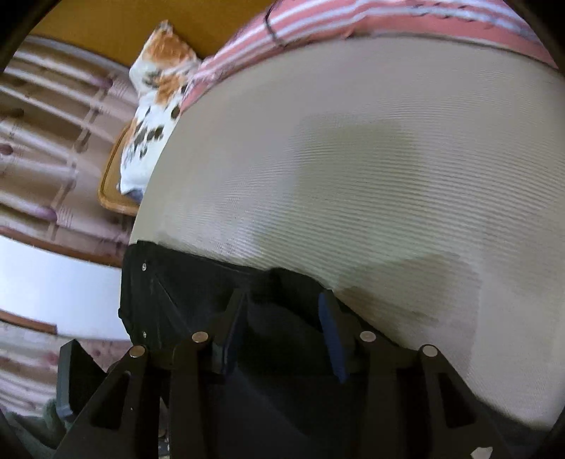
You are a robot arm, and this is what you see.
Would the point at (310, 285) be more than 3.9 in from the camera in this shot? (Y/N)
Y

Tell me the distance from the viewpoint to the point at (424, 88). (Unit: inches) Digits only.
4.3

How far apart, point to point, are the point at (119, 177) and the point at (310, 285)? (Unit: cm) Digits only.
95.6

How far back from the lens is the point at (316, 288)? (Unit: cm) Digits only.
12.6

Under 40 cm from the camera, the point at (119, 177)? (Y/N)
N

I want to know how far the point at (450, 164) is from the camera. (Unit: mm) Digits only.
96

